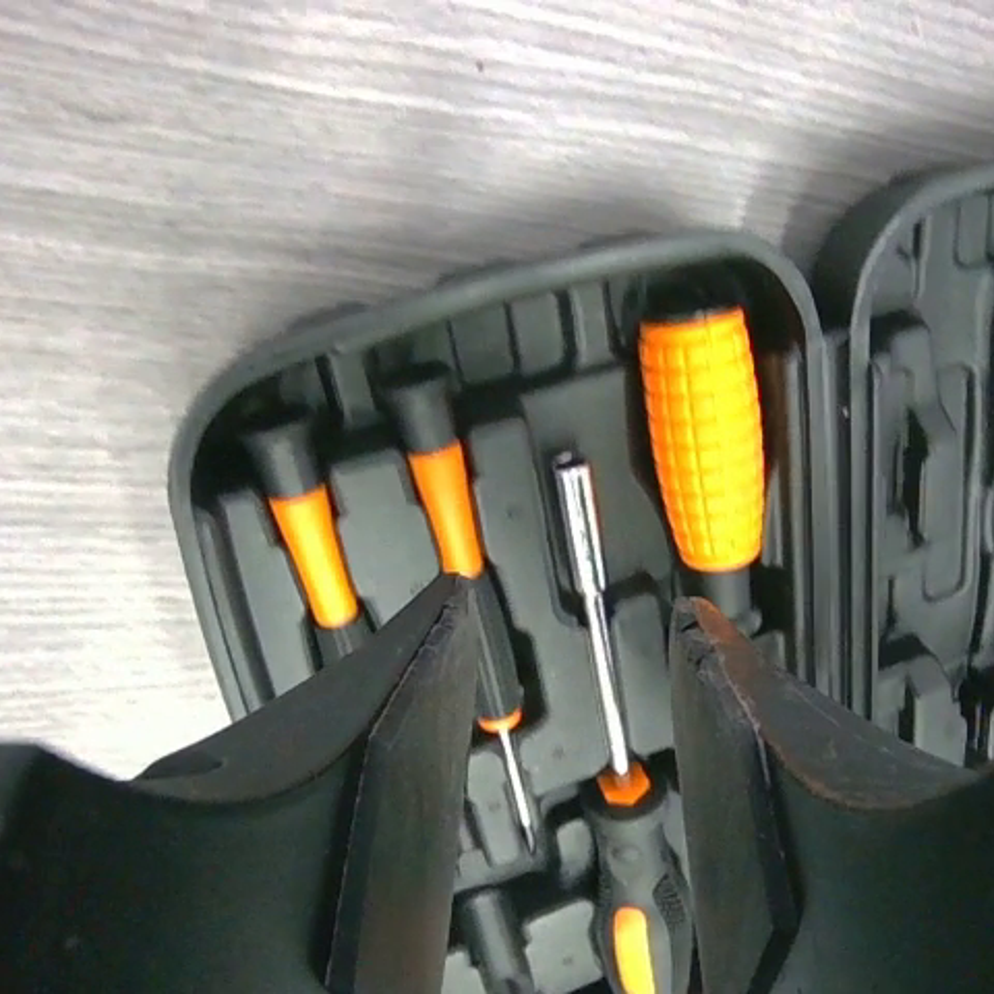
> If the silver shaft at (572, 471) were shoved sideways into the tool kit, which side of the silver shaft would take the hit, left or right, as the camera sees it? Format: JSON
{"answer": "right"}
> If I put my fingers on the left side of the tool kit, from the camera's view, are they between the tool kit and the silver shaft? Format: JSON
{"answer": "yes"}
